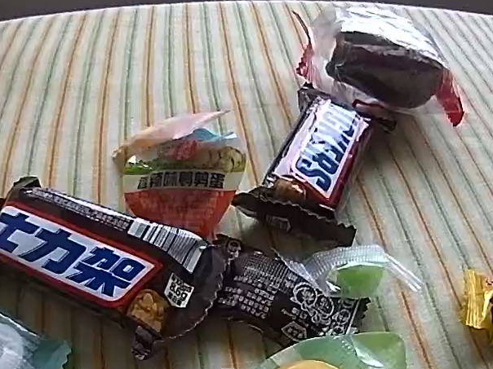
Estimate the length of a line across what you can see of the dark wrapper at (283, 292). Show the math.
Real span ≈ 2.1 cm
Opposite edges: (264, 335), (294, 269)
Span in the image = √((294 − 264)² + (335 − 269)²) = 72 px
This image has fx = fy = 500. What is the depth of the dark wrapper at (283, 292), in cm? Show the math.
Depth = focal length × real span / span in the image = 500 × 2.1 / 72 = 14.6 cm
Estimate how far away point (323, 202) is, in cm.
15.5
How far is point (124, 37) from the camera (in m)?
0.22
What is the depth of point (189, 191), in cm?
15.3
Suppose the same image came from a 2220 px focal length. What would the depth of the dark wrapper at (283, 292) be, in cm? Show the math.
Depth = focal length × real span / span in the image = 2220 × 2.1 / 72 = 64.8 cm
